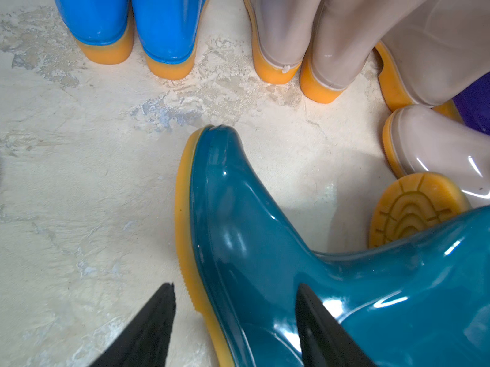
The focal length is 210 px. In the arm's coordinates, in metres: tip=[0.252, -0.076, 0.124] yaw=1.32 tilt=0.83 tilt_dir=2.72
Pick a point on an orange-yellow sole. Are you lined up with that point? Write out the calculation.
Orange-yellow sole: at (422, 199)
Where the gripper would land, going straight down: (216, 274)
Error right in the picture ~ 0.179 m
Error up in the picture ~ 0.059 m
Picture right, in the arm's axes = (cos(yaw), sin(yaw)) = (cos(1.32), sin(1.32)) = (0.248, 0.969)
Picture up, in the arm's axes = (-sin(yaw), cos(yaw)) = (-0.969, 0.248)
Move = error right * picture right + error up * picture up = 0.179 * (0.248, 0.969) + 0.059 * (-0.969, 0.248) = (-0.013, 0.188) m
New position = tip + move = (0.252, -0.076) + (-0.013, 0.188) = (0.239, 0.112) m
Length of the move = sqrt((-0.013)**2 + 0.188**2) = 0.188 m
Lined up (within 0.02 m)? 0.188 >= 0.02, so no
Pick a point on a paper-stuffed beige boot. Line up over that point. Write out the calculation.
Paper-stuffed beige boot: at (353, 23)
Where the gripper would land, going straight down: (216, 274)
Error right in the picture ~ 0.117 m
Error up in the picture ~ 0.212 m
Picture right, in the arm's axes = (cos(yaw), sin(yaw)) = (cos(1.32), sin(1.32)) = (0.248, 0.969)
Picture up, in the arm's axes = (-sin(yaw), cos(yaw)) = (-0.969, 0.248)
Move = error right * picture right + error up * picture up = 0.117 * (0.248, 0.969) + 0.212 * (-0.969, 0.248) = (-0.176, 0.166) m
New position = tip + move = (0.252, -0.076) + (-0.176, 0.166) = (0.076, 0.090) m
Length of the move = sqrt((-0.176)**2 + 0.166**2) = 0.242 m
Lined up already (within 0.02 m)? 0.242 >= 0.02, so no
